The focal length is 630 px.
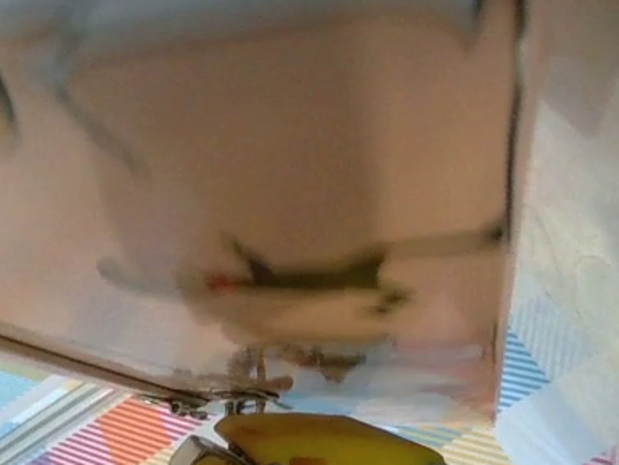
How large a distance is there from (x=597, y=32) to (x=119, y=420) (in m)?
0.781

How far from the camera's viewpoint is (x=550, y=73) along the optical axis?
255 mm

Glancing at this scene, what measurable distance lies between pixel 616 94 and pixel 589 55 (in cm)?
1.6

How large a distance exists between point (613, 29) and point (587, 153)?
74 mm

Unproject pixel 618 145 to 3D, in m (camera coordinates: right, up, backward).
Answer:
(0.112, 0.031, -0.239)

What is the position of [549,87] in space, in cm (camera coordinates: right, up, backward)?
(9.6, 5.8, -26.4)

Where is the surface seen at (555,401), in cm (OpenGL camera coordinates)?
(26.9, -18.6, -69.6)

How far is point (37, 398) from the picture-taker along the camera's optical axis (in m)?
0.799

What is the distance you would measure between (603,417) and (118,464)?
59.7cm

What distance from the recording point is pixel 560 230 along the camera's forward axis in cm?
34.9

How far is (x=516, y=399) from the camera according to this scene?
0.708 m

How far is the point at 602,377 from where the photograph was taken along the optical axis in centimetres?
44.2

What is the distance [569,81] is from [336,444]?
0.189 metres

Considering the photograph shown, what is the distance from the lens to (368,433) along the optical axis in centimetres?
11.2

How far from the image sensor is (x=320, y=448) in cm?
10.6

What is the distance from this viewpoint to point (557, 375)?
0.584 m

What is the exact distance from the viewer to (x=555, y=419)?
689 mm
